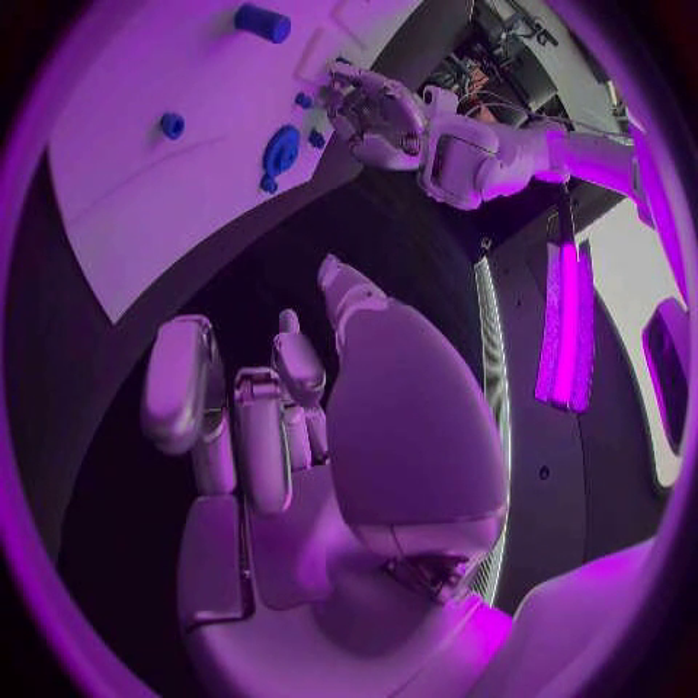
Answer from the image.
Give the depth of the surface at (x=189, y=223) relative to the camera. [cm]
15.4
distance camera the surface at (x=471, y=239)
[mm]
2276
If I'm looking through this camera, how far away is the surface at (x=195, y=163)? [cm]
11.2
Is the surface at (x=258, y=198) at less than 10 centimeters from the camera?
no
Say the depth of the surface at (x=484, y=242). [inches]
86.5
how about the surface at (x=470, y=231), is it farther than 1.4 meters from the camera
yes
